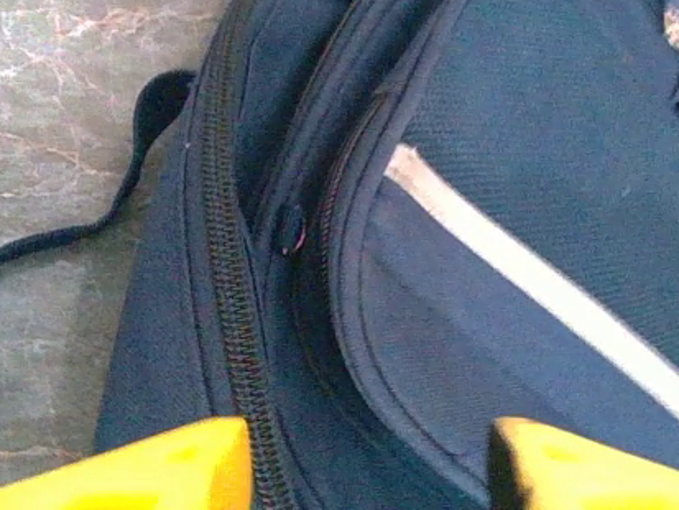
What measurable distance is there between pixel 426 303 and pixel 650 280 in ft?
0.30

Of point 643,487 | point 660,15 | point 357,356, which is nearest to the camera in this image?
point 643,487

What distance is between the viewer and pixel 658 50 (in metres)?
0.26

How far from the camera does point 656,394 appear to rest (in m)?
0.19

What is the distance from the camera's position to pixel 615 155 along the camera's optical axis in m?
0.21

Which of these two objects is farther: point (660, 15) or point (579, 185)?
point (660, 15)

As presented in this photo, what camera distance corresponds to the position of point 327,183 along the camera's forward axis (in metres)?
0.15

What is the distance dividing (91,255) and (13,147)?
0.129 feet

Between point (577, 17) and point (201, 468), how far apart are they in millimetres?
190

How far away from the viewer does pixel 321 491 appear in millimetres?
154

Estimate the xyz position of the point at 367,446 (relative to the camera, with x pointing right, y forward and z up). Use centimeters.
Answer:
(0.7, 15.8, -4.6)

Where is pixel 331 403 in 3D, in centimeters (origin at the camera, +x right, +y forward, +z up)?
(-0.2, 15.6, -3.5)

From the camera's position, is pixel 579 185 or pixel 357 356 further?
pixel 579 185

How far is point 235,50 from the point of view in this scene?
15.2 centimetres

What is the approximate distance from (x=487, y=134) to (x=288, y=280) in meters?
0.07

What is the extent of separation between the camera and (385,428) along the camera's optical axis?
0.15 metres

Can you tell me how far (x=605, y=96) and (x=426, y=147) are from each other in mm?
84

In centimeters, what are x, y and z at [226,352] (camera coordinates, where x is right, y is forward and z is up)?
(-2.2, 12.7, -1.9)

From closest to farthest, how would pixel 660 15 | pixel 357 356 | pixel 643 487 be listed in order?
pixel 643 487
pixel 357 356
pixel 660 15

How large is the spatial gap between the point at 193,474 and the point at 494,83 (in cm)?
14.0

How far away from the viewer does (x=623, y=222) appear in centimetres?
20.4

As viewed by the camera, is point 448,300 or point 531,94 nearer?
point 448,300

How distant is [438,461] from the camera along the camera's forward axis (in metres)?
0.15
